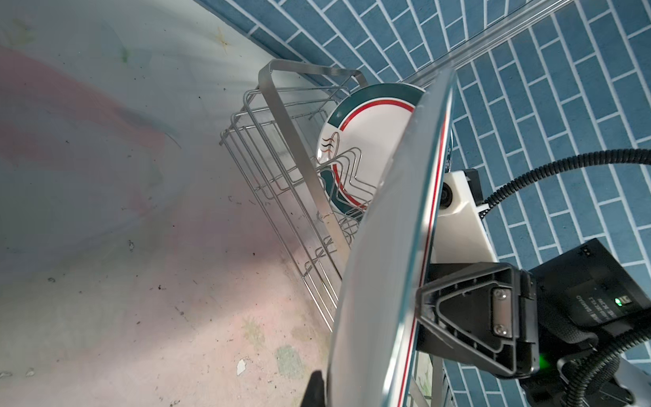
Checking: how far is point (x=153, y=235) from my camera right now? Give it in centimetres.

22.2

Along the viewing direction, how far away is point (x=155, y=97)? Give it in centimetres.

26.8

Which sits further from the lens, point (x=608, y=348) or point (x=215, y=2)?

point (x=215, y=2)

